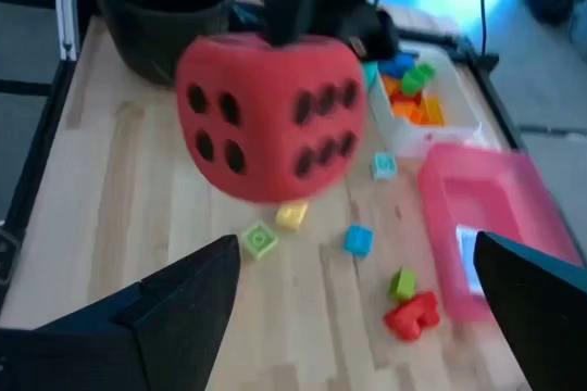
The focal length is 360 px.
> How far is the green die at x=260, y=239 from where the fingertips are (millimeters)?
The fingertips are 326 mm from the green die at x=260, y=239.
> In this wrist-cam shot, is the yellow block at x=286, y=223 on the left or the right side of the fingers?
Left.
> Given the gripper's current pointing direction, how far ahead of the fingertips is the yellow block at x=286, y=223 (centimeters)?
Approximately 31 cm.
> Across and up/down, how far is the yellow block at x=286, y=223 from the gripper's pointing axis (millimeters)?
Aligning the claw with the yellow block at x=286, y=223 in the gripper's frame takes 69 mm left and 139 mm down.
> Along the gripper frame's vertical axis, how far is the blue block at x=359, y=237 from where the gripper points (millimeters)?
The TCP, moving up or down in the gripper frame to center on the blue block at x=359, y=237, needs to go 158 mm down.
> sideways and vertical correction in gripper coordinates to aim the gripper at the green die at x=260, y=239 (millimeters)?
In the end effector's frame, pointing the fingers straight at the green die at x=260, y=239 calls for a shift of 96 mm left and 144 mm down.
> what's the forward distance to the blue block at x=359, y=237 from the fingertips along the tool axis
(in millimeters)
Something like 309 mm.
